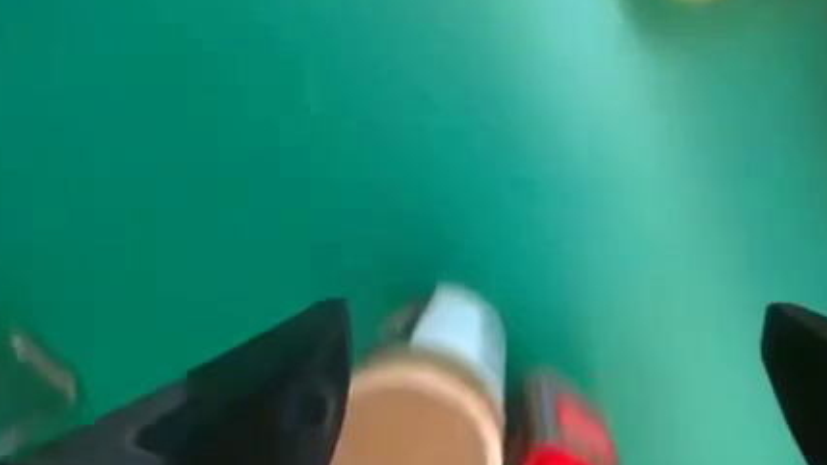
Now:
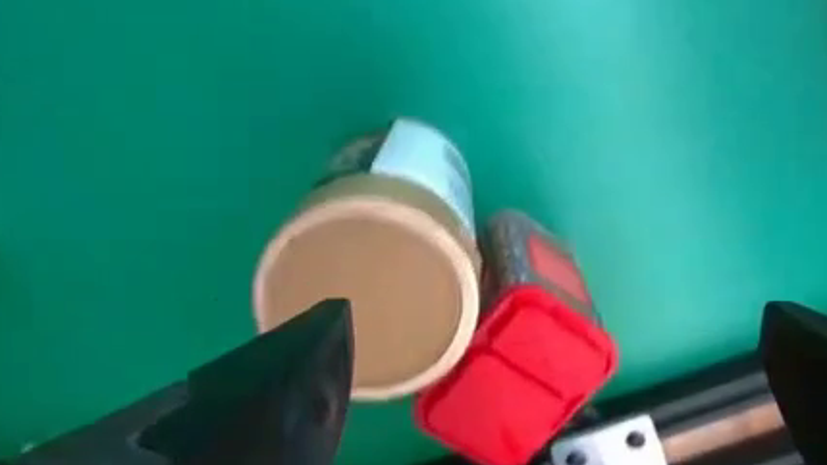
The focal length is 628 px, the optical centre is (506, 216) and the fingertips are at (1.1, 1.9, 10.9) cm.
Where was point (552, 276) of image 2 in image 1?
[579, 437]
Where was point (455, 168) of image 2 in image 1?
[490, 333]
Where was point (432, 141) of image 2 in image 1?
[469, 307]
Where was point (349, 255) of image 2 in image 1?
[391, 421]
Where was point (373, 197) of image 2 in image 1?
[411, 366]
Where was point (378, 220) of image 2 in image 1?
[415, 389]
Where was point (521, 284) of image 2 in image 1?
[548, 444]
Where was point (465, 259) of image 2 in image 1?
[491, 424]
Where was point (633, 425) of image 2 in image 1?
out of view
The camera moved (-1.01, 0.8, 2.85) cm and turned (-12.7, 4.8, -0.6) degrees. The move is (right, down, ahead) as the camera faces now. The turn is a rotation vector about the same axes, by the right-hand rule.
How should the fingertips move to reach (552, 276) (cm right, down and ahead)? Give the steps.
Match in image 1: (579, 437)
Lens distortion: small
With the camera's turn undone = (579, 437) rotated by (12.7, -4.8, 0.6) degrees = (522, 289)
Shift in x = 522 − 552 = -30 px
Pixels from centre = 522 − 506 = 16 px
Depth = (focal length × move right − pixels from centre × move ahead) / shift = (628 × (-1.01) − 16 × 2.85) / (-30) = (-634.28 − 45.6) / (-30) = -679.88 / (-30) = 22.7 cm
Right of the camera = (x − centre x) × depth / focal length = (552 − 506) × 22.7 / 628 = 1.7 cm
Down from the camera = (y − centre y) × depth / focal length = (276 − 216) × 22.7 / 628 = 2.2 cm
Offset = (right, down, depth) − fingertips = (1.7, 2.2, 22.7) − (1.1, 1.9, 10.9) = (0.6, 0.3, 11.8) cm
Between the fingers? no
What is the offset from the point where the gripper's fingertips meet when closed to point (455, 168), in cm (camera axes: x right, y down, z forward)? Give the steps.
Match in image 1: (490, 333)
Lens distortion: small
With the camera's turn undone = (490, 333) rotated by (12.7, -4.8, 0.6) degrees = (437, 192)
Shift in y = 192 − 168 = 24 px
Pixels from centre = 192 − 216 = -24 px
Depth = (focal length × move down − pixels from centre × move ahead) / shift = (628 × 0.8 − (-24) × 2.85) / 24 = (502.4 − (-68.4)) / 24 = 570.8 / 24 = 23.8 cm
Right of the camera = (x − centre x) × depth / focal length = (455 − 506) × 23.8 / 628 = -1.9 cm
Down from the camera = (y − centre y) × depth / focal length = (168 − 216) × 23.8 / 628 = -1.8 cm
Offset = (right, down, depth) − fingertips = (-1.9, -1.8, 23.8) − (1.1, 1.9, 10.9) = (-3.0, -3.7, 12.9) cm
Between the fingers? no
